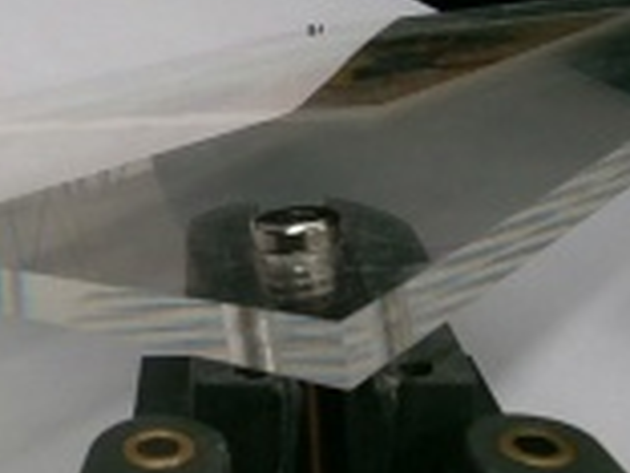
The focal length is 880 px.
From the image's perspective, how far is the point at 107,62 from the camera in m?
0.40

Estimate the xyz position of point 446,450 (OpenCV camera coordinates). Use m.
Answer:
(0.011, 0.019, 0.077)

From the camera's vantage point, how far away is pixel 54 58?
0.39 meters

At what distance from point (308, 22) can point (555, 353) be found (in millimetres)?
268

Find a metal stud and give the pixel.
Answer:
(288,240)

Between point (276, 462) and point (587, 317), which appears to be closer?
point (276, 462)

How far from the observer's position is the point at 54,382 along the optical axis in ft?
0.76

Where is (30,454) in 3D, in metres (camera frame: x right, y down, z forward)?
(-0.071, 0.054, 0.210)

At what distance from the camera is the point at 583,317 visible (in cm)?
32.9

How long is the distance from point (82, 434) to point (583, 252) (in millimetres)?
227

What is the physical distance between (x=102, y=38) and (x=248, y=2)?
11.5 centimetres

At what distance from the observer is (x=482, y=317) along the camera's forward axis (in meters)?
0.31

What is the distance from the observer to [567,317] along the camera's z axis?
326mm

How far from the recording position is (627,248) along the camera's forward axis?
0.38 m

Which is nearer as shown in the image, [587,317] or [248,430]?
[248,430]

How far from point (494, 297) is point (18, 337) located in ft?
0.55

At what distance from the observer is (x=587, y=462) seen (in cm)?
7.1
